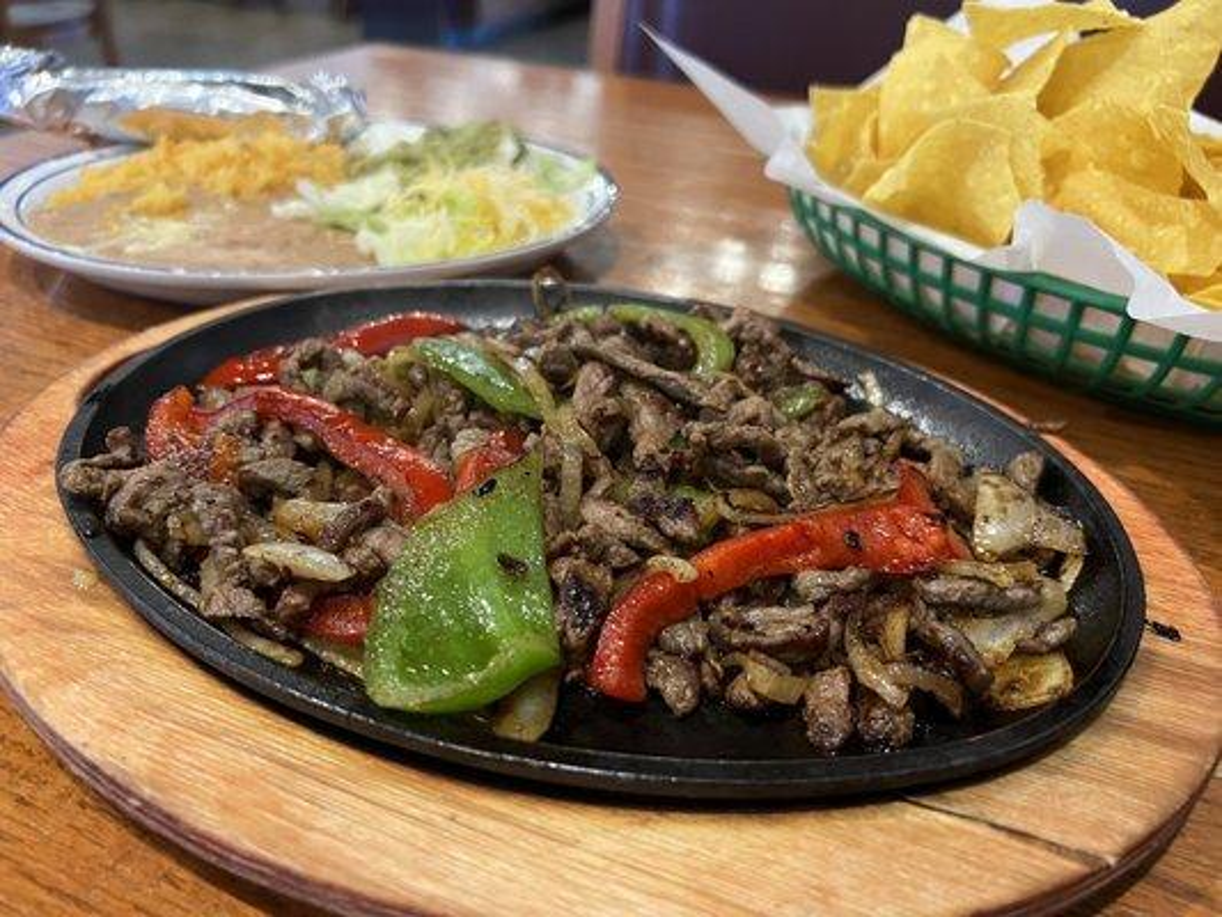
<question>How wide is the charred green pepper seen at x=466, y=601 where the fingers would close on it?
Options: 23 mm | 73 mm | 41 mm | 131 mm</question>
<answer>41 mm</answer>
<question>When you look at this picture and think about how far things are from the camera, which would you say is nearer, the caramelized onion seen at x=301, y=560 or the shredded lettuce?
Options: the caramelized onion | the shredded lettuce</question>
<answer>the caramelized onion</answer>
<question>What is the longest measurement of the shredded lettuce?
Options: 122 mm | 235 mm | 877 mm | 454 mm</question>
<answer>122 mm</answer>
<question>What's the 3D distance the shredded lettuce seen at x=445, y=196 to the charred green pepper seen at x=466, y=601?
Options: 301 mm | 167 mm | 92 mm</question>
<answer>301 mm</answer>
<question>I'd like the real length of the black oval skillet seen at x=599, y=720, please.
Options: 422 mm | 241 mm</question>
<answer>241 mm</answer>
